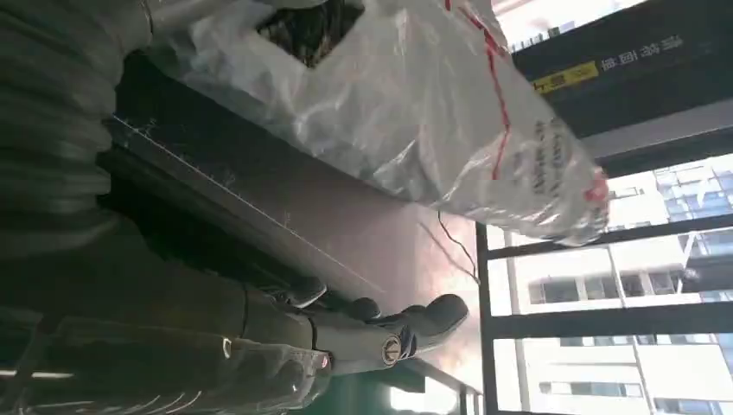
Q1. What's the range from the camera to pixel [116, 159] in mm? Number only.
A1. 167

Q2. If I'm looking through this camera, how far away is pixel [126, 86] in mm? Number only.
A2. 172

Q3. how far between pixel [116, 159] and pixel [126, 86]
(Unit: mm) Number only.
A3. 35

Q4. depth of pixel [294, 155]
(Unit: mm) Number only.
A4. 271

